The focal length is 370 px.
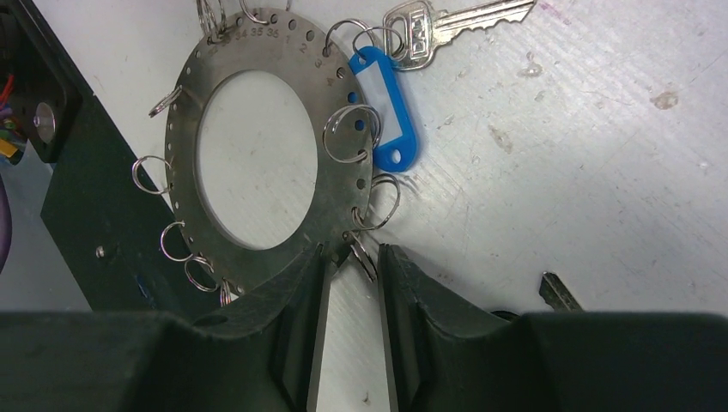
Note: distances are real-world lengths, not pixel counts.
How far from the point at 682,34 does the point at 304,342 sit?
0.422 ft

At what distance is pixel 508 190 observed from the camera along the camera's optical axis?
4.98 inches

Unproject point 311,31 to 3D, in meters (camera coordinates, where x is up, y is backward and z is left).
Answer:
(0.074, -0.159, 0.021)

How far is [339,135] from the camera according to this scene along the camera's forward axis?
0.154 m

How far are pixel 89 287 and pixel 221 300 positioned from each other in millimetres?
155

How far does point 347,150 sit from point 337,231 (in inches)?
1.35

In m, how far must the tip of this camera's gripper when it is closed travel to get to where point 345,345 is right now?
0.049

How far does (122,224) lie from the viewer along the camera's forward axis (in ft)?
0.828

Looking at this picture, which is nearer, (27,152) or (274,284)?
(274,284)

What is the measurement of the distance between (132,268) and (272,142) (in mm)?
153

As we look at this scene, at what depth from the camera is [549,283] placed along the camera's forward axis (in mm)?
123

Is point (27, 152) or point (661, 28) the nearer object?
point (661, 28)

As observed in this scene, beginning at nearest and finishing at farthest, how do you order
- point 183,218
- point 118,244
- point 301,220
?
point 301,220 < point 183,218 < point 118,244

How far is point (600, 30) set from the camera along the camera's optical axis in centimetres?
10.9

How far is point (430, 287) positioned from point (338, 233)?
2.74 inches

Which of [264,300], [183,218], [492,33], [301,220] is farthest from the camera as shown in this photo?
[183,218]

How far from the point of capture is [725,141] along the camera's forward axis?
9.8 centimetres

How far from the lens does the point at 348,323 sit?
16.6cm

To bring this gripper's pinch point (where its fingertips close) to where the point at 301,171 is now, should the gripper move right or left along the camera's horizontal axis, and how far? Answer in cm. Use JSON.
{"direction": "left", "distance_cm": 2.4}

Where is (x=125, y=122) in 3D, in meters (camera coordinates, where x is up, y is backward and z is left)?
(0.054, -0.238, 0.152)

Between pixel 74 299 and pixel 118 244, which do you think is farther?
pixel 74 299

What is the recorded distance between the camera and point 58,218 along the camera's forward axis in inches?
11.78

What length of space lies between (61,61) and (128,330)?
13.00 inches

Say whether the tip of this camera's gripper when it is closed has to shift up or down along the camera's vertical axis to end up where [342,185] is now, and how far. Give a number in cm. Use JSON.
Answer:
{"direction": "up", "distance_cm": 2.6}

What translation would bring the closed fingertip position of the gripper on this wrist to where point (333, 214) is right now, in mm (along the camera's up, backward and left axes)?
(15, -10, 9)

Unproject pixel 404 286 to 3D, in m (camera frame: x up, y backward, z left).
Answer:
(-0.021, -0.097, -0.011)

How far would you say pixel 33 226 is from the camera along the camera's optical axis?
0.328 metres
